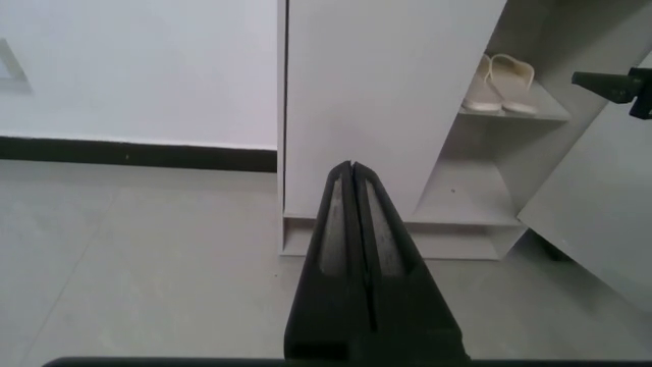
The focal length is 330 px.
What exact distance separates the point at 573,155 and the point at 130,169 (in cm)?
93.9

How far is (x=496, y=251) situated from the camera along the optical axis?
2.542ft

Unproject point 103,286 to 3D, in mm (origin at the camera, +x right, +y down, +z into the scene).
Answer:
(-424, 195, 632)

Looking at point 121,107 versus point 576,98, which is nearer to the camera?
point 576,98

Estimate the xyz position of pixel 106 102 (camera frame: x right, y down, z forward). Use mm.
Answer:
(-483, -189, 732)

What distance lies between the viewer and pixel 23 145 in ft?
2.561

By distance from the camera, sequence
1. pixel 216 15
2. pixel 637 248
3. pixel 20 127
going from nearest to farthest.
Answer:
pixel 637 248
pixel 216 15
pixel 20 127

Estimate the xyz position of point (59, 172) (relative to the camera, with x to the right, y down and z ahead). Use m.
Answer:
(-0.640, -0.034, 0.796)

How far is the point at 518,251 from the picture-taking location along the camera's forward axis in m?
0.798

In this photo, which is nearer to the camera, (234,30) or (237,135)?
(234,30)

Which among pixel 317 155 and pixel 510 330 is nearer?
pixel 317 155

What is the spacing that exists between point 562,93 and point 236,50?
0.623 metres

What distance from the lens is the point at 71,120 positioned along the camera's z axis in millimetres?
756

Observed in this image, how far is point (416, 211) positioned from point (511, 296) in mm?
313

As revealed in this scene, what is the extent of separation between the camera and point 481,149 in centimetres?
79.6

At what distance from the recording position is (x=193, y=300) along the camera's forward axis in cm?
63.3

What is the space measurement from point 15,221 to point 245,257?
50.4cm

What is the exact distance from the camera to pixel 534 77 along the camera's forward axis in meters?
0.653

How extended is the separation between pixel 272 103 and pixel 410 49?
1.328ft

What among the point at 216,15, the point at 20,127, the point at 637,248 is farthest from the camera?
the point at 20,127

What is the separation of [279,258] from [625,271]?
2.031 ft

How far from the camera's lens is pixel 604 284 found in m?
0.765

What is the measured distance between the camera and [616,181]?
510mm
